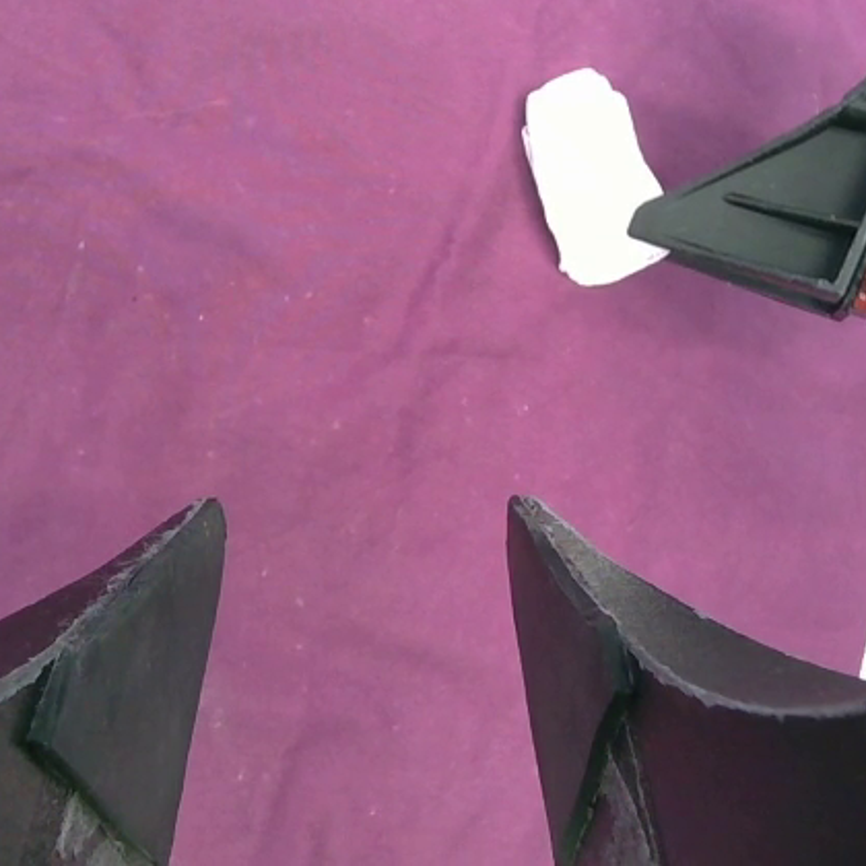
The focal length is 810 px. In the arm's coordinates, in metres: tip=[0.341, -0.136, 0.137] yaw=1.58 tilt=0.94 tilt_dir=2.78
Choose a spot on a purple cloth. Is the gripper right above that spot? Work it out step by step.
Purple cloth: pixel (139, 215)
Where the gripper would land: (209, 456)
Error right in the picture ~ -0.022 m
Error up in the picture ~ 0.074 m
Picture right, in the arm's axes = (cos(yaw), sin(yaw)) = (cos(1.58), sin(1.58)) = (-0.009, 1.000)
Picture up, in the arm's axes = (-sin(yaw), cos(yaw)) = (-1.000, -0.009)
Move = error right * picture right + error up * picture up = -0.022 * (-0.009, 1.000) + 0.074 * (-1.000, -0.009) = (-0.074, -0.023) m
Goal = tip + move = (0.341, -0.136) + (-0.074, -0.023) = (0.267, -0.159) m
Length of the move = sqrt((-0.074)**2 + (-0.023)**2) = 0.077 m
Lined up (within 0.02 m)? 0.077 >= 0.02, so no
